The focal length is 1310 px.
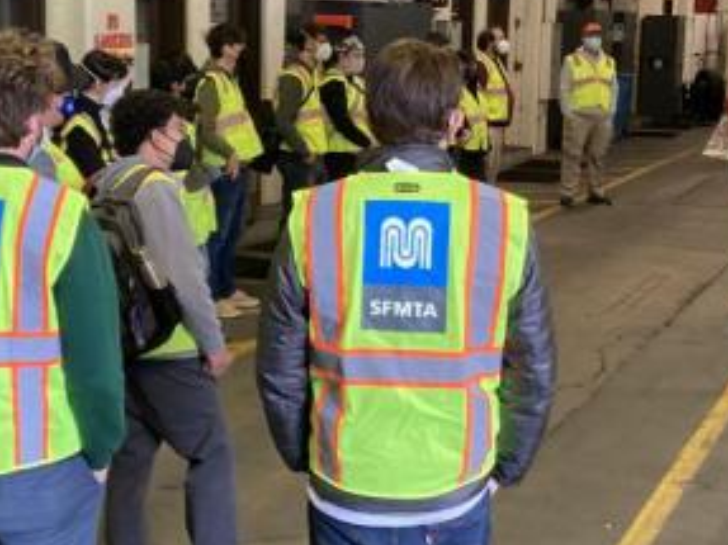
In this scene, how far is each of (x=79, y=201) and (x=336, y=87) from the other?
21.4ft

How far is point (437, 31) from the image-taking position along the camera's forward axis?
12760mm

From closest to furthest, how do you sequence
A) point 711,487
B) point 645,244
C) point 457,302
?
point 457,302, point 711,487, point 645,244

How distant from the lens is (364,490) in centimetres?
270

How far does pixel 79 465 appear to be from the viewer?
2.88 metres

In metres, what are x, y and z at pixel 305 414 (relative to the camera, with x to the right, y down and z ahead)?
(-0.13, 0.31, 2.85)

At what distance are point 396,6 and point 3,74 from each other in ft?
28.6

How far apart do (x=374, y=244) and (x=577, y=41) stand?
1586 cm

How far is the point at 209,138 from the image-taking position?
26.0 feet

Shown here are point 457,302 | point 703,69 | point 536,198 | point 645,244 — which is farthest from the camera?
point 703,69

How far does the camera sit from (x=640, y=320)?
8.52m

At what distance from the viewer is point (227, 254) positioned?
8.53 metres

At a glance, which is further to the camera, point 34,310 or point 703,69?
point 703,69

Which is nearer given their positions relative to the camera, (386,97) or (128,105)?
(386,97)

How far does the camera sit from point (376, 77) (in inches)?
107

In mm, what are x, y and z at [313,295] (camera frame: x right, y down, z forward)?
(-105, 46, 2719)

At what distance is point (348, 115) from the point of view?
9150 millimetres

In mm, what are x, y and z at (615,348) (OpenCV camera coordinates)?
(1486, 447, 7834)

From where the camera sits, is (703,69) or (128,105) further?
(703,69)

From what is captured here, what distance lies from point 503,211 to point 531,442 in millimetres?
534

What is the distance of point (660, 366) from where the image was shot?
24.5 feet

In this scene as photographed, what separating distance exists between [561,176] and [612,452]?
338 inches

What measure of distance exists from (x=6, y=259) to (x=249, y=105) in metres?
8.93
